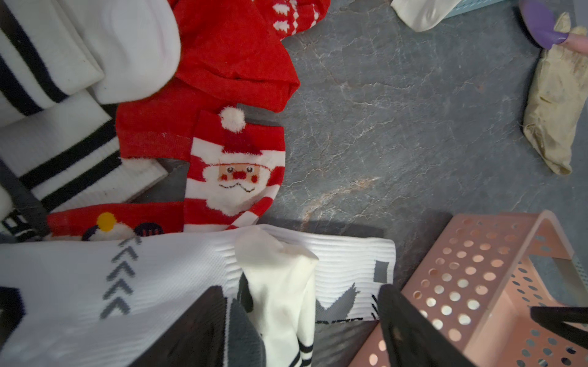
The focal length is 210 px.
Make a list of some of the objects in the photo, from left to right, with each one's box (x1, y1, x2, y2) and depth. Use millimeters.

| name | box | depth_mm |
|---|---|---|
| white sock | [0, 91, 167, 212] | 145 |
| white sock | [0, 225, 395, 367] | 112 |
| red sock | [47, 202, 183, 241] | 137 |
| white sock | [60, 0, 180, 104] | 127 |
| red Santa sock | [116, 0, 300, 160] | 158 |
| red sock | [116, 78, 226, 161] | 151 |
| red sock | [174, 0, 300, 112] | 157 |
| red Santa sock | [184, 107, 285, 232] | 170 |
| white sock | [235, 227, 318, 367] | 142 |
| pink plastic basket | [350, 211, 588, 367] | 183 |

